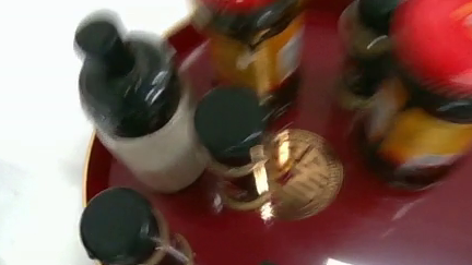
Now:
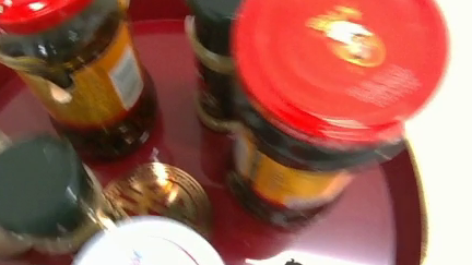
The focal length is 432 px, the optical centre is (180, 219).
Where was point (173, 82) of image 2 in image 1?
[313, 68]
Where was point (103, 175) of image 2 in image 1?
hidden
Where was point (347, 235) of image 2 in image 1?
[463, 205]
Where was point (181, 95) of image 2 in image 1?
[320, 79]
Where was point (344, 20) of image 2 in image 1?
out of view
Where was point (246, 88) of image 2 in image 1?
[412, 49]
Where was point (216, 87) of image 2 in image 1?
[361, 68]
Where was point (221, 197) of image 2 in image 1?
[348, 165]
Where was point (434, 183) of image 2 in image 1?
out of view
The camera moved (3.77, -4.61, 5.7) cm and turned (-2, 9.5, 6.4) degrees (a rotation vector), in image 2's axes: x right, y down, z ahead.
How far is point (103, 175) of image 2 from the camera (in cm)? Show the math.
Same point in image 1: hidden, so can't triangulate
Depth by eye ≈ 27.0 cm
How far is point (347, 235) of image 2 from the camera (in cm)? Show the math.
Same point in image 1: (463, 205)
Lens distortion: too large to triangulate
Depth by eye ≈ 24.9 cm
